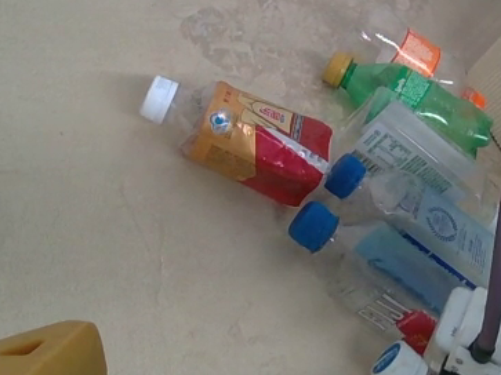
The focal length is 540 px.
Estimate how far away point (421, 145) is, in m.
0.430
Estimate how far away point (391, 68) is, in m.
0.491
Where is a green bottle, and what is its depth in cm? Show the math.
Position in the image: (463, 124)
Edge pixels: (324, 71), (488, 128)
Span in the image = sqrt((488 - 324)^2 + (128 - 71)^2) = 174 px
True span ≈ 16.0 cm
Distance from the camera = focal length * true span / span in the image = 540 * 16.0 / 174 = 49.7 cm
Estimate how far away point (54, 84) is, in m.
0.365
